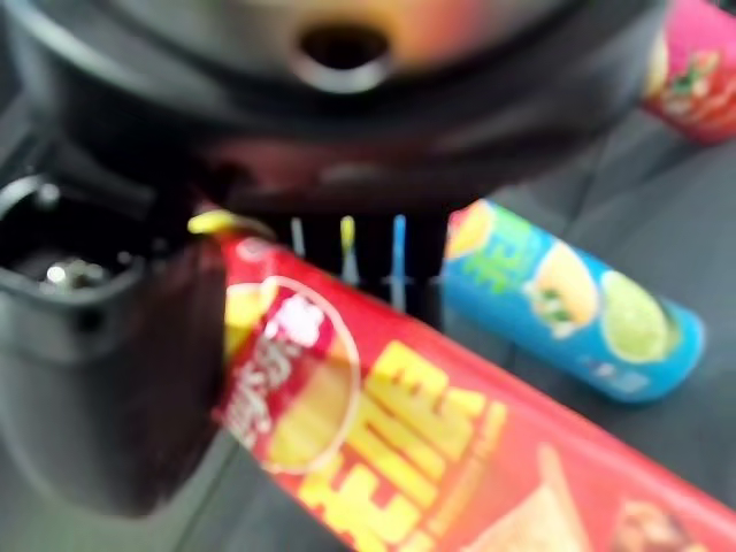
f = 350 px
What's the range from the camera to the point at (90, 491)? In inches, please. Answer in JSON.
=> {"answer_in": 2.7}
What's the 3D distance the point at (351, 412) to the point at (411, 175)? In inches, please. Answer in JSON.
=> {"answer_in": 1.9}
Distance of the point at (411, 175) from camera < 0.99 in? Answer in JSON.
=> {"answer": false}
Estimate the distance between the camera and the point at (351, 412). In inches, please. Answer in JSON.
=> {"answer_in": 2.8}
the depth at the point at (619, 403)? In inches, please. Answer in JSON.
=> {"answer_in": 8.3}
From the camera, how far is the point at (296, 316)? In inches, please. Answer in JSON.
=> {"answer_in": 3.0}
